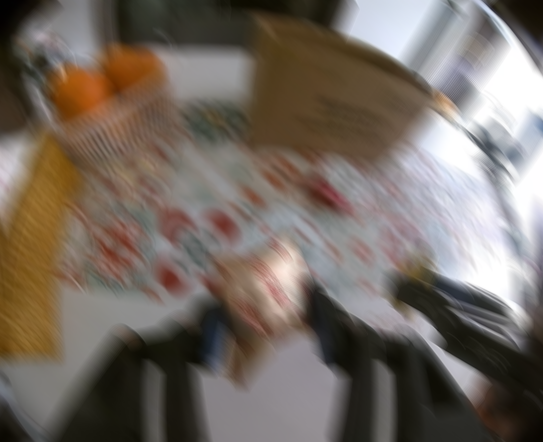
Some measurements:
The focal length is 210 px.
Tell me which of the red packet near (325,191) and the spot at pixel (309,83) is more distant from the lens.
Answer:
red packet near (325,191)
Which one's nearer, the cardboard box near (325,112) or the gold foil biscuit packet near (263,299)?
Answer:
gold foil biscuit packet
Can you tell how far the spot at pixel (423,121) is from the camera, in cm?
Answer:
19.4
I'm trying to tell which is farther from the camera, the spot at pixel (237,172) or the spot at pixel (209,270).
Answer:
spot at pixel (237,172)
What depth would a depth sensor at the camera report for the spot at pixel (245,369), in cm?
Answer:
8.3
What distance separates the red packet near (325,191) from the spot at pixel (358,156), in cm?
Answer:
10.8
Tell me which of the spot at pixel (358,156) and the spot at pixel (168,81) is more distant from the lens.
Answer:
spot at pixel (358,156)
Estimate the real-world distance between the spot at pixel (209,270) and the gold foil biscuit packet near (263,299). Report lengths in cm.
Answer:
11.7
